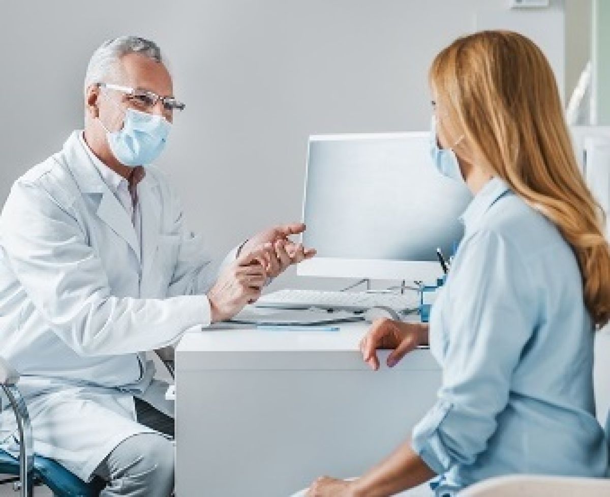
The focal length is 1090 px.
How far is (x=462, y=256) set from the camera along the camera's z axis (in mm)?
1434

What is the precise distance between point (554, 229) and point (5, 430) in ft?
4.28

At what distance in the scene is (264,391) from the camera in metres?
1.90

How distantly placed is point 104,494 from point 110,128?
2.74 ft

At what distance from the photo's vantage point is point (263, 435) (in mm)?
1916

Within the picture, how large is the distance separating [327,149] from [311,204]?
0.14 meters

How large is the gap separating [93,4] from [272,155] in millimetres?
742

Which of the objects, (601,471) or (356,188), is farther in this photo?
(356,188)

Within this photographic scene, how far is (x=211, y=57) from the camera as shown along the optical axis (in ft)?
11.5

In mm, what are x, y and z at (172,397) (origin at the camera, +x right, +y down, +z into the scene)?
(-241, 270, 1984)

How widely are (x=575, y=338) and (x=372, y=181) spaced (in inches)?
49.0

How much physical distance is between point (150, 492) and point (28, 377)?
0.44 m

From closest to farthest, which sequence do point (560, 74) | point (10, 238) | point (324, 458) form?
1. point (324, 458)
2. point (10, 238)
3. point (560, 74)

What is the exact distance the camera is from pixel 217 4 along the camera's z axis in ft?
11.5

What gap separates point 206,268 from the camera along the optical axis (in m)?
2.68

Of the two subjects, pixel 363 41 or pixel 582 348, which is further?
pixel 363 41

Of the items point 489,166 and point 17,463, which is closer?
point 489,166

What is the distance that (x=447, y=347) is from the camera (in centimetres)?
144

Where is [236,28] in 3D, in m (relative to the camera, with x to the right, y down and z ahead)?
(-0.22, -0.70, 3.50)

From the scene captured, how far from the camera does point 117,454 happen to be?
82.5 inches

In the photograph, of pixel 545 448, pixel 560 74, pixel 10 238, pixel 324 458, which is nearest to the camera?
pixel 545 448

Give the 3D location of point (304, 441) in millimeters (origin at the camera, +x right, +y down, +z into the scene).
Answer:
(-1, 340, 1925)

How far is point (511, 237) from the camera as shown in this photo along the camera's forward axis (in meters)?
1.42
